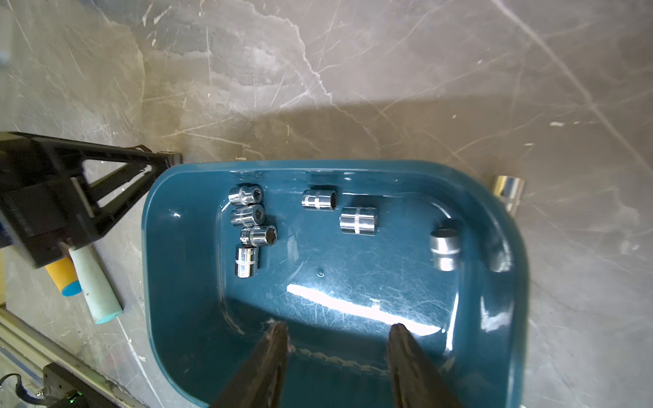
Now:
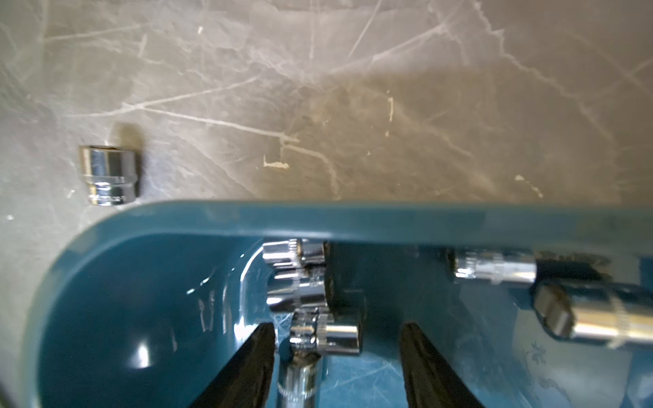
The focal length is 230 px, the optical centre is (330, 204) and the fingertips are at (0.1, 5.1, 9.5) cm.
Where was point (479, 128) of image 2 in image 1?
[324, 138]
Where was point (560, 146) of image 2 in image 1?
[357, 146]
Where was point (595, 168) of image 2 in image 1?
[371, 155]
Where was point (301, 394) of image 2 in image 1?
[246, 262]
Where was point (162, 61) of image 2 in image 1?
[192, 110]
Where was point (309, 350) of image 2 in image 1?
[250, 244]
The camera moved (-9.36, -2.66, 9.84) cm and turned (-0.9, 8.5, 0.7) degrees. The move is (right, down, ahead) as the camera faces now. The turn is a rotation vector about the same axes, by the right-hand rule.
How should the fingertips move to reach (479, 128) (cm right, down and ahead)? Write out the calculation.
Same point in image 1: (324, 138)
Lens distortion: small
Corrected for the turn = (324, 138) rotated by (0.9, -8.5, -0.7) degrees = (289, 133)
Parallax in x = 289 - 479 = -190 px
Pixels from centre = 289 - 330 = -41 px
Depth = (focal length * move right - pixels from centre * move ahead) / parallax = (230 * (-9.36) - (-41) * 9.84) / (-190) = (-2152.8 - (-403.44)) / (-190) = -1749.36 / (-190) = 9.2 cm
Right of the camera = (x - centre x) * depth / focal length = (479 - 330) * 9.2 / 230 = 6.0 cm
Down from the camera = (y - centre y) * depth / focal length = (128 - 204) * 9.2 / 230 = -3.0 cm
Offset = (right, down, depth) - fingertips = (6.0, -3.0, 9.2) - (0.1, 5.1, 9.5) = (5.9, -8.1, -0.3) cm
If I closed now, would that point be between the fingertips? no
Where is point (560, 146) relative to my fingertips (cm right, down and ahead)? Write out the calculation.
Same point in image 1: (357, 146)
Lens distortion: small
Corrected for the turn = (357, 146) rotated by (0.9, -8.5, -0.7) degrees = (322, 142)
Parallax in x = 322 - 560 = -238 px
Pixels from centre = 322 - 330 = -8 px
Depth = (focal length * move right - pixels from centre * move ahead) / parallax = (230 * (-9.36) - (-8) * 9.84) / (-238) = (-2152.8 - (-78.72)) / (-238) = -2074.08 / (-238) = 8.7 cm
Right of the camera = (x - centre x) * depth / focal length = (560 - 330) * 8.7 / 230 = 8.7 cm
Down from the camera = (y - centre y) * depth / focal length = (146 - 204) * 8.7 / 230 = -2.2 cm
Offset = (right, down, depth) - fingertips = (8.7, -2.2, 8.7) - (0.1, 5.1, 9.5) = (8.6, -7.3, -0.8) cm
If I closed now, would that point be between the fingertips? no
